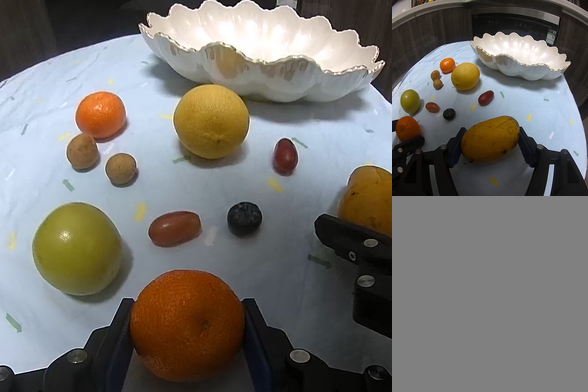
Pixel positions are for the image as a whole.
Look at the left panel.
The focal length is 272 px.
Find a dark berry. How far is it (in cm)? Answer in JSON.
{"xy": [243, 220], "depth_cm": 15.5}
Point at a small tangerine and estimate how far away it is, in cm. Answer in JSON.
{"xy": [100, 114], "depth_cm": 19.9}
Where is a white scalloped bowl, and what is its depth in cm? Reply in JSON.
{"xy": [279, 73], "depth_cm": 17.7}
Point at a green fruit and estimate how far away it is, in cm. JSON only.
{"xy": [76, 249], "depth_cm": 11.6}
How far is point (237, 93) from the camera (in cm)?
22.4
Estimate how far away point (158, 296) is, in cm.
9.8
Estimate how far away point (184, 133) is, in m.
0.174
